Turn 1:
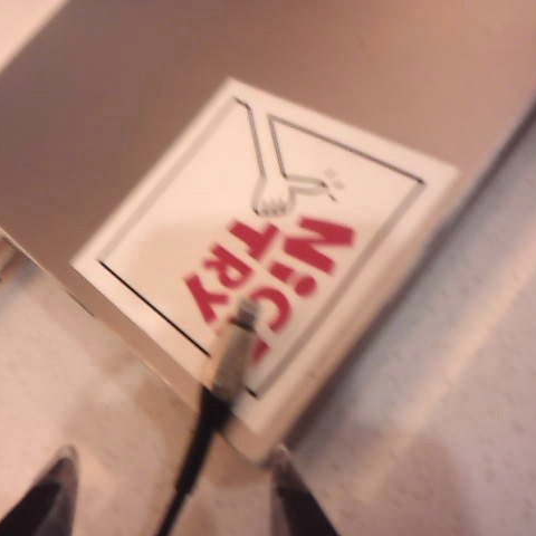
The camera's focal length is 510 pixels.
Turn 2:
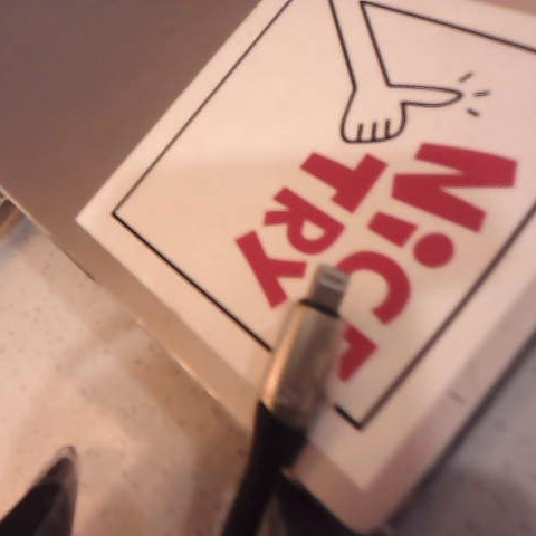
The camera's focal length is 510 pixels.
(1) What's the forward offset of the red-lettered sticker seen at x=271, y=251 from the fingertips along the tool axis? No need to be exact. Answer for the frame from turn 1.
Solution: ~7 cm.
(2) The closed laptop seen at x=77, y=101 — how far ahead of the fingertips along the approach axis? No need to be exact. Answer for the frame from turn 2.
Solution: ~9 cm.
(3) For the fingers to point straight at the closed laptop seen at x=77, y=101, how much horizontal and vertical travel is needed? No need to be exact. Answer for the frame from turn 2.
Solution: Left by 3 cm, up by 5 cm.
